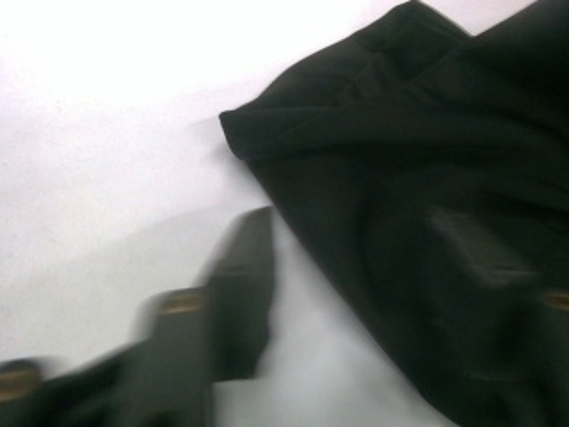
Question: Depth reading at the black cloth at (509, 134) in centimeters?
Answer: The camera is 14.2 cm from the black cloth at (509, 134).

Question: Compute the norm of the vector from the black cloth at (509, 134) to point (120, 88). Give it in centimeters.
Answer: Somewhere around 14.7 cm.

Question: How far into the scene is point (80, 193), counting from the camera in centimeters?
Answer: The camera is 12.4 cm from point (80, 193).

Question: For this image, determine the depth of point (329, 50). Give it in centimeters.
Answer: It's 16.4 cm away.

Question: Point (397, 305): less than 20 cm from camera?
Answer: Yes.

